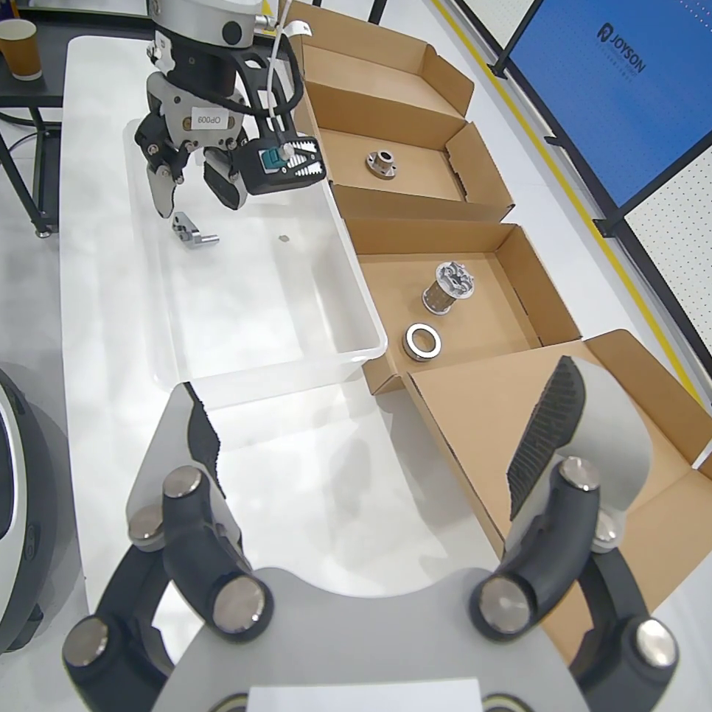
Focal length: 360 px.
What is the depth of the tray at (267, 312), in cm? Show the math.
Physical span ≈ 22.0 cm
Opposite edges: (142, 269), (347, 234)
Span in the image = √((347 − 142)² + (269 − 234)²) = 208 px
Depth = focal length × physical span / span in the image = 360 × 22.0 / 208 = 38.1 cm
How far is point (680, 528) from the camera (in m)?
0.337
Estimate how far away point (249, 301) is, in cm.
40.0
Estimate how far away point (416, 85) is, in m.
0.728
